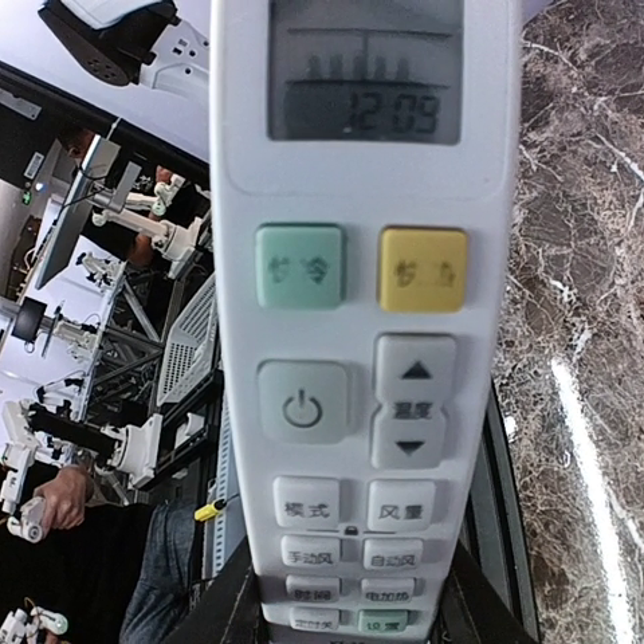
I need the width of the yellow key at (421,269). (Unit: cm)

My estimate is 1.0 centimeters.

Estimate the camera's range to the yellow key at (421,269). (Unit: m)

Estimated at 0.052 meters.

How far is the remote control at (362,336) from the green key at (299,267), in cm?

I'd say 1.1 centimeters.

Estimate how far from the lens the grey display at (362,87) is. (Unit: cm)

Close to 4.6 centimeters.

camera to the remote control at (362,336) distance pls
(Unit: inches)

The camera is 2.2 inches from the remote control at (362,336).

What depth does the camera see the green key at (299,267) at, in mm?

Estimated at 52 millimeters.

